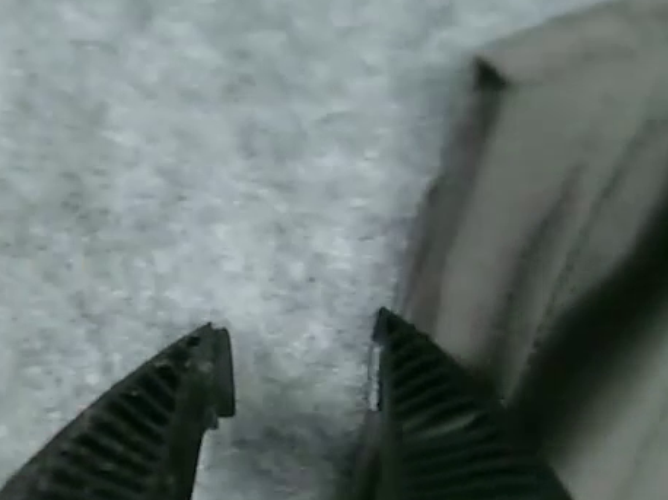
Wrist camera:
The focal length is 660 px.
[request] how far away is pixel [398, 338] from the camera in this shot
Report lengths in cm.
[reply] 11.2
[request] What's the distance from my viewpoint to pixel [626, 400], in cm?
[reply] 11.6
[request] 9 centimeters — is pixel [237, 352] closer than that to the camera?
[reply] No
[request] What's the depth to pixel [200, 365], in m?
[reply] 0.111
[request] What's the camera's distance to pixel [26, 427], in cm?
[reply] 13.0
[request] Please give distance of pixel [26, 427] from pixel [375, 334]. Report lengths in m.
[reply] 0.074
